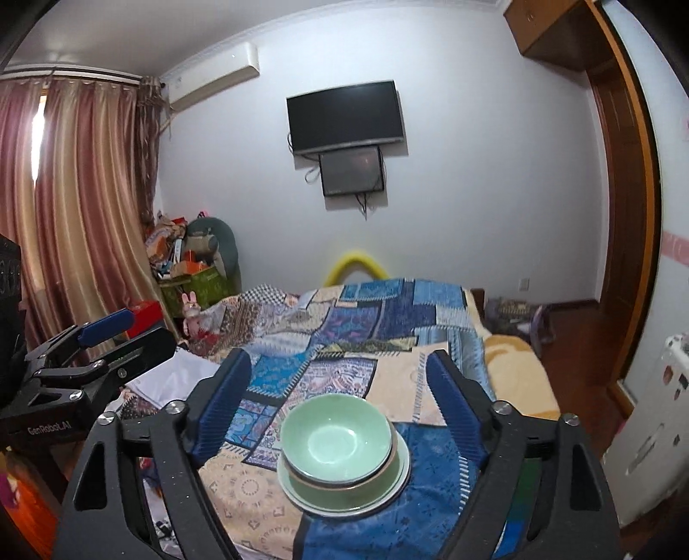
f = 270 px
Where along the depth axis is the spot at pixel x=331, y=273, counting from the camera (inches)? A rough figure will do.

72 inches

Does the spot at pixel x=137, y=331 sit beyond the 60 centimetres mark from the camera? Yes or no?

yes

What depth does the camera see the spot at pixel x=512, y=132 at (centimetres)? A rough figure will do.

127 centimetres

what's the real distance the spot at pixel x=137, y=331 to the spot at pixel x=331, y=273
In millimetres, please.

1281 millimetres

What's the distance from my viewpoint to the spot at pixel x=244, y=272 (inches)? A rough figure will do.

79 inches

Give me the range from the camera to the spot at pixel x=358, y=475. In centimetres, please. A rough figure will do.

25 centimetres

